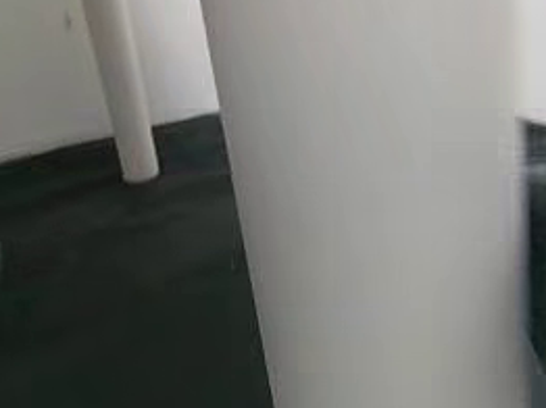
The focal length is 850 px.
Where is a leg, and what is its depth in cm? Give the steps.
Location: (361, 57)
Edges: (229, 144), (522, 135)
Size in the image = √((522 - 229)² + (144 - 135)²) = 293 px
Actual size ≈ 3.1 cm
Distance from the camera = focal length · actual size / size in the image = 850 · 3.1 / 293 = 9.0 cm
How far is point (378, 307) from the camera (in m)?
0.087
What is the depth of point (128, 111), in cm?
62.0
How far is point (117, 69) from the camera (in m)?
0.618
